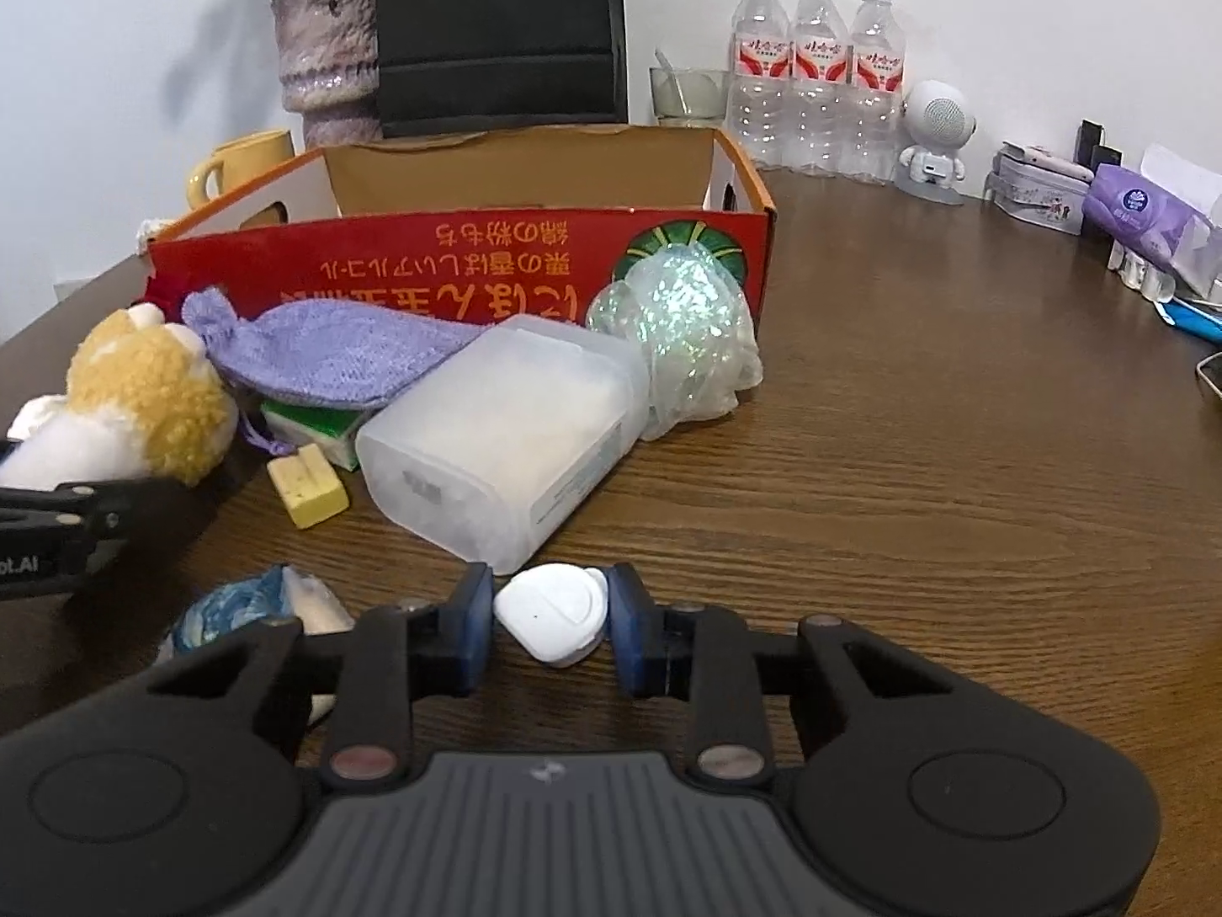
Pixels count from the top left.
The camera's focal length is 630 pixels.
Operator: which way should the lilac drawstring pouch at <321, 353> move sideways to be horizontally centered in the image? one word please.
Robot: Right
Operator: With the gripper camera view in mind, would the frosted plastic container at <495, 448> be wider than 4.6 cm?
Robot: Yes
